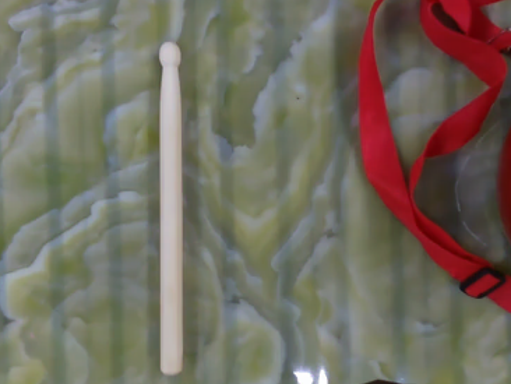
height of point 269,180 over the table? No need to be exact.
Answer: 0 millimetres
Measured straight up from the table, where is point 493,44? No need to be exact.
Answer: 16 millimetres
